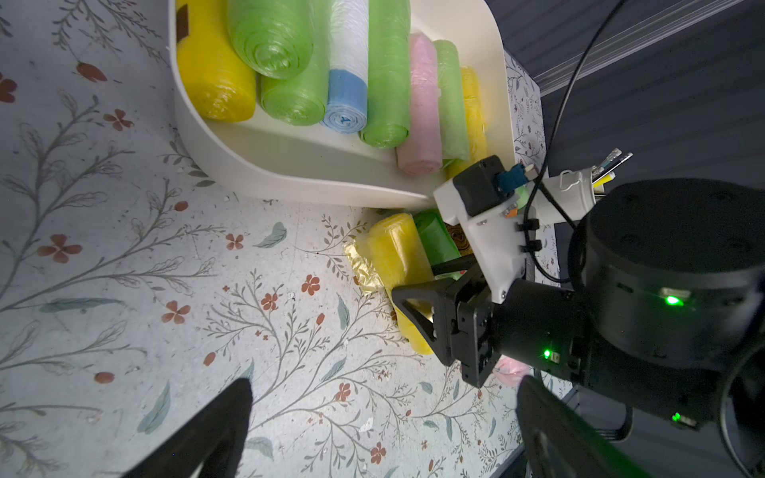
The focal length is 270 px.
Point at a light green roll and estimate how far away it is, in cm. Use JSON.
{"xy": [269, 25], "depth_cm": 14.7}
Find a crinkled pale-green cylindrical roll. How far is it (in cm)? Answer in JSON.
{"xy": [455, 142], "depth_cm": 31.1}
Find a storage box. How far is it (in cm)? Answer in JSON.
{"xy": [283, 153], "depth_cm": 22.4}
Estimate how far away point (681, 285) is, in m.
0.091
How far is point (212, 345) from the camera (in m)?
0.181
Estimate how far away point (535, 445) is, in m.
0.084
